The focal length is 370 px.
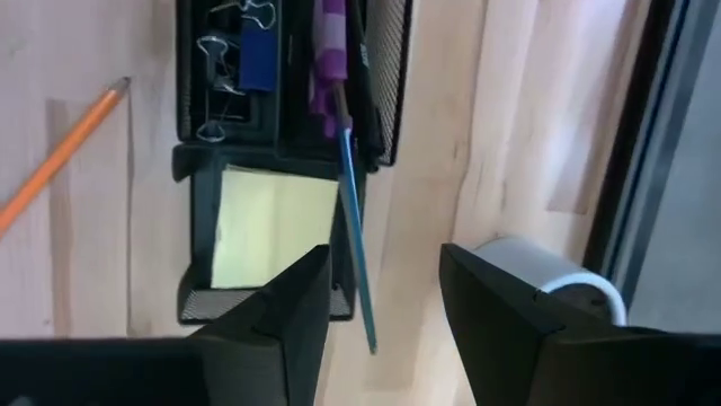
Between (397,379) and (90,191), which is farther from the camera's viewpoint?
(397,379)

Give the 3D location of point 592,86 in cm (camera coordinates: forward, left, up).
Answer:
(28.5, -18.2, 9.1)

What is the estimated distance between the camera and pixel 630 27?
0.920 ft

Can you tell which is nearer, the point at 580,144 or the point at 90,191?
the point at 90,191

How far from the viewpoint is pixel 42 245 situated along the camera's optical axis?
22.7 centimetres

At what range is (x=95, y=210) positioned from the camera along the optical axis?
0.752 ft

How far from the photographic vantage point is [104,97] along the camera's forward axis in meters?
0.217

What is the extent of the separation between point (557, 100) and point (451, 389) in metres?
0.256

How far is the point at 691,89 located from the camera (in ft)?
0.963

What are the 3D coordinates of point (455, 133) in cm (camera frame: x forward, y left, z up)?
(27.0, -7.1, 5.1)

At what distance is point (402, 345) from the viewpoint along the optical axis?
11.80 inches

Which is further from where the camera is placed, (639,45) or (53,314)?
(639,45)

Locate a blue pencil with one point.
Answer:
(352, 220)

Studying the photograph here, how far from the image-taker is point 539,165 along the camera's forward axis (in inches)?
11.42

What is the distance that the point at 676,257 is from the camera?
1.089ft

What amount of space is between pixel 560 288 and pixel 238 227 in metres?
0.212

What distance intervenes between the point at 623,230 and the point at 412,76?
0.722ft

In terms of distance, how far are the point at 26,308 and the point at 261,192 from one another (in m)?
0.168
